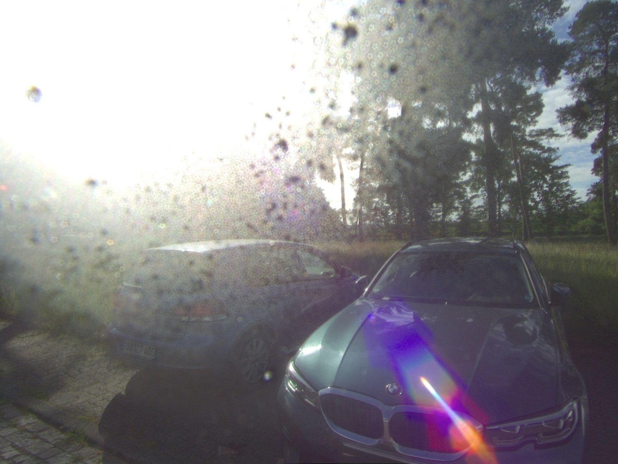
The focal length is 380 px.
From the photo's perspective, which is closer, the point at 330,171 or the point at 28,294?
the point at 28,294

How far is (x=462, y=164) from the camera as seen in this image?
878cm

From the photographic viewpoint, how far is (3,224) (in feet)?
230

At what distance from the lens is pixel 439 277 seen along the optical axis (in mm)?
4160

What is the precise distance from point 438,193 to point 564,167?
43.2m

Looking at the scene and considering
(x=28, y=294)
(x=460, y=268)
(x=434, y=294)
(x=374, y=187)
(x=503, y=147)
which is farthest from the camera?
(x=374, y=187)

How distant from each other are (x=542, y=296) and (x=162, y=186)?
91.1 ft

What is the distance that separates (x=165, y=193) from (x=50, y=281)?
21073mm

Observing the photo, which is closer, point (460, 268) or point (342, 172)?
point (460, 268)

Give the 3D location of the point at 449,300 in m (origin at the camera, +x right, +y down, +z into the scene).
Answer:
(1.54, 0.71, 4.05)

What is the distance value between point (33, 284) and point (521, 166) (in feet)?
158

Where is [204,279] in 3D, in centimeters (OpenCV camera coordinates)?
(-103, 45, 380)

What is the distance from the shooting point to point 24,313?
6.98 metres

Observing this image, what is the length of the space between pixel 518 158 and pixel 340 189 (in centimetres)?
2538

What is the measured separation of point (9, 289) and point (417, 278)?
28.9 feet

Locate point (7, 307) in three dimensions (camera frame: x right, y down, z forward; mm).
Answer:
(-5693, 1373, 7410)

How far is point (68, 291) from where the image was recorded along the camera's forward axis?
683 centimetres

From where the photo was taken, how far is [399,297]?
4318 millimetres

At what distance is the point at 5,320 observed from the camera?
696cm

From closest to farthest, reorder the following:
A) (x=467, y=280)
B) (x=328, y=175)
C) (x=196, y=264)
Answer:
1. (x=196, y=264)
2. (x=467, y=280)
3. (x=328, y=175)

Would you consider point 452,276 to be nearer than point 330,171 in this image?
Yes

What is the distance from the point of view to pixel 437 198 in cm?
999

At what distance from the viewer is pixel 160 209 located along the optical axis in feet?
101
